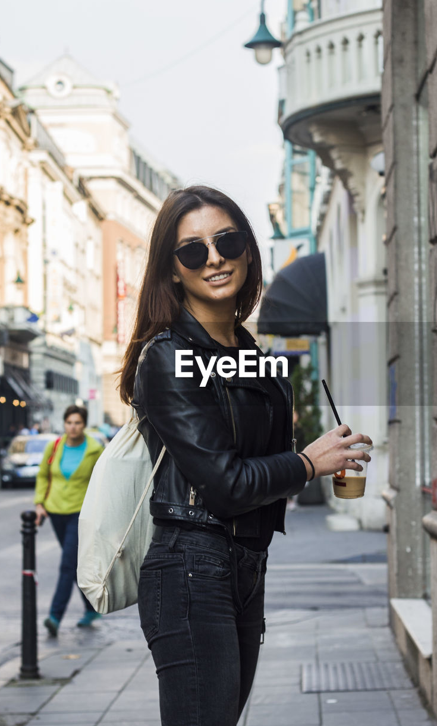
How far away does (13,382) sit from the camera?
49.2m

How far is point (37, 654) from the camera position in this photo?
707 centimetres

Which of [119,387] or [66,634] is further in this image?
[66,634]

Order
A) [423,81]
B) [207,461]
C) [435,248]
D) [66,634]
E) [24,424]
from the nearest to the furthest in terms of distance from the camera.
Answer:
[207,461], [435,248], [423,81], [66,634], [24,424]

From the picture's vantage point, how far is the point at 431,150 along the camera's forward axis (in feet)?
16.3

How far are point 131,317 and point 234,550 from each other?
0.68m

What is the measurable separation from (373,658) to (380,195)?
29.8 ft

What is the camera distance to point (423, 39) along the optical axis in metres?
6.95

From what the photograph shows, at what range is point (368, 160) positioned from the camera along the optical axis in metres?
15.5

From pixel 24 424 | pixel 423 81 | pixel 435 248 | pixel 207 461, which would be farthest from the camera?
pixel 24 424

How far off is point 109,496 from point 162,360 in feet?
1.24

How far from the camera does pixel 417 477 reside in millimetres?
7073

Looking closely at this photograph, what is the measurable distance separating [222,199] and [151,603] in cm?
100

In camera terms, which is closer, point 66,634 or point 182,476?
point 182,476

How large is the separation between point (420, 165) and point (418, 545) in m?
2.39

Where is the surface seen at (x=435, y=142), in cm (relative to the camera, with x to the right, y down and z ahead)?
(93, -95, 485)

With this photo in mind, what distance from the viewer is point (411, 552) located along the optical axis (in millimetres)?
7162

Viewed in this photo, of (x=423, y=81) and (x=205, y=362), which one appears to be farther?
(x=423, y=81)

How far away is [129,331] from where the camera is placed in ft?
9.63

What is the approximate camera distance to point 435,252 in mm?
4819

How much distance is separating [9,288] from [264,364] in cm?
4919

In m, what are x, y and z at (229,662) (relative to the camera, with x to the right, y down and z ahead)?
(0.02, 0.68, 2.55)

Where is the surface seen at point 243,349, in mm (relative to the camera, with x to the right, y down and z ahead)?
(62, -33, 2813)
